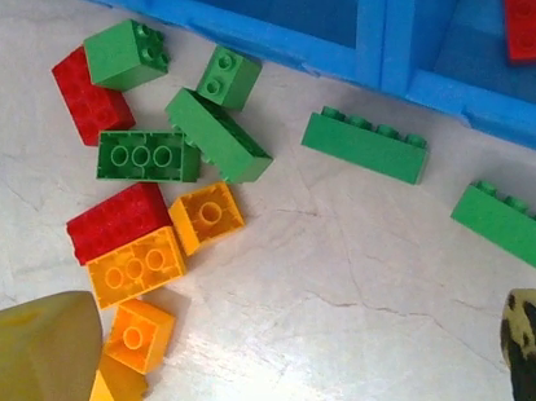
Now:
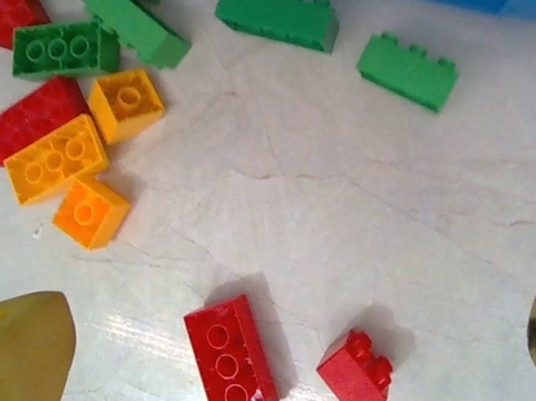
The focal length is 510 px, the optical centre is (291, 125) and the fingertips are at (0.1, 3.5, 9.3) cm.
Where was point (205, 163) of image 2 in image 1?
[283, 282]
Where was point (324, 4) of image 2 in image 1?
[418, 144]
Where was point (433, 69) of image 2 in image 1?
out of view
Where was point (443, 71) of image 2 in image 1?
out of view
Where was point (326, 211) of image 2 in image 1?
[408, 349]
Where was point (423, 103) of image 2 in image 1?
[521, 257]
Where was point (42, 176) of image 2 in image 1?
[122, 282]
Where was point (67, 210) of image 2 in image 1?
[146, 320]
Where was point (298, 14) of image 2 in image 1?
[390, 154]
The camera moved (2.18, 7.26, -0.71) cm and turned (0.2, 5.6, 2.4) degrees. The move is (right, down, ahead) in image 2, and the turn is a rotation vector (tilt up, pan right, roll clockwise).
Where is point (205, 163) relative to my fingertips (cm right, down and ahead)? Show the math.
Match in image 1: (283, 282)
Lens distortion: small
Without the rotation = (283, 282) rotated by (-0.2, -5.6, -2.4) degrees = (240, 286)
Shift in y = 286 - 163 = 123 px
Pixels from centre = 286 - 125 = 161 px
Depth = (focal length · move down - pixels from centre · move ahead) / shift = (510 · 7.26 - 161 · (-0.71)) / 123 = (3702.6 - (-114.31)) / 123 = 3816.91 / 123 = 31.0 cm
Right of the camera = (x - centre x) · depth / focal length = (205 - 291) · 31.0 / 510 = -5.2 cm
Down from the camera = (y - centre y) · depth / focal length = (163 - 125) · 31.0 / 510 = 2.3 cm
Offset = (right, down, depth) - fingertips = (-5.2, 2.3, 31.0) - (0.1, 3.5, 9.3) = (-5.3, -1.2, 21.7) cm
Would closing now pinch that exact spot? no
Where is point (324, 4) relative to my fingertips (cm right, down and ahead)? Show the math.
Match in image 1: (418, 144)
Lens distortion: small
Without the rotation = (418, 144) rotated by (-0.2, -5.6, -2.4) degrees = (367, 141)
Shift in y = 141 - 4 = 137 px
Pixels from centre = 141 - 125 = 16 px
Depth = (focal length · move down - pixels from centre · move ahead) / shift = (510 · 7.26 - 16 · (-0.71)) / 137 = (3702.6 - (-11.36)) / 137 = 3713.96 / 137 = 27.1 cm
Right of the camera = (x - centre x) · depth / focal length = (324 - 291) · 27.1 / 510 = 1.8 cm
Down from the camera = (y - centre y) · depth / focal length = (4 - 125) · 27.1 / 510 = -6.4 cm
Offset = (right, down, depth) - fingertips = (1.8, -6.4, 27.1) - (0.1, 3.5, 9.3) = (1.7, -9.9, 17.8) cm
Would closing now pinch that exact spot? no
